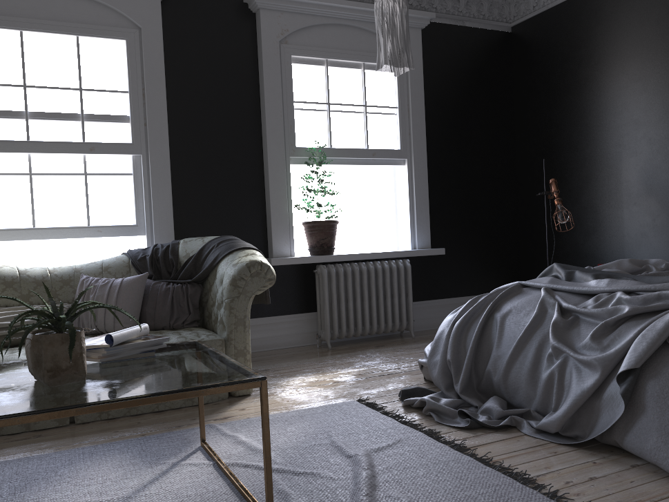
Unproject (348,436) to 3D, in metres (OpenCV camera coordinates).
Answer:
(0.08, 0.99, 3.25)

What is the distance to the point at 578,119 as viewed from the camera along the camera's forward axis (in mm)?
6571

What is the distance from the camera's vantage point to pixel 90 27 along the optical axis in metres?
5.31

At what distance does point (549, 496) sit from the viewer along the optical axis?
2.38 meters

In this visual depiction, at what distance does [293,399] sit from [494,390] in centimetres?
133

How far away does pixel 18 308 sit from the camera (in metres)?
4.42

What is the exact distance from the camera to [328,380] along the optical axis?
4596mm

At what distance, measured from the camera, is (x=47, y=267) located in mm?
4771

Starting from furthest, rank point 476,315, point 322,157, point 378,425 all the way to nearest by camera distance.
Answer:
point 322,157
point 476,315
point 378,425

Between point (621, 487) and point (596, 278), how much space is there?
157 cm

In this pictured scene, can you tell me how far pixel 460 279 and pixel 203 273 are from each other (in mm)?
3477

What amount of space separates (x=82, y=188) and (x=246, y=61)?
6.50 feet

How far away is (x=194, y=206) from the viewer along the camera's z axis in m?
5.78

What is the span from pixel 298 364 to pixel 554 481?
9.79 ft

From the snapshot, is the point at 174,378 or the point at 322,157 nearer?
the point at 174,378

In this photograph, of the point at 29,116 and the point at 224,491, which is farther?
the point at 29,116

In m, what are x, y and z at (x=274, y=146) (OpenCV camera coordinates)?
(-0.58, -1.02, 5.98)

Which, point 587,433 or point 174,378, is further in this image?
point 587,433

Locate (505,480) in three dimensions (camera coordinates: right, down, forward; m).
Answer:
(0.72, 0.97, 2.56)

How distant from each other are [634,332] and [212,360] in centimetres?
194

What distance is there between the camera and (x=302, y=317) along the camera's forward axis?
6217 millimetres

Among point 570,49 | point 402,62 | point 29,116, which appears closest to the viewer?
point 402,62

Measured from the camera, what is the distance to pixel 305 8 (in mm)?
6076
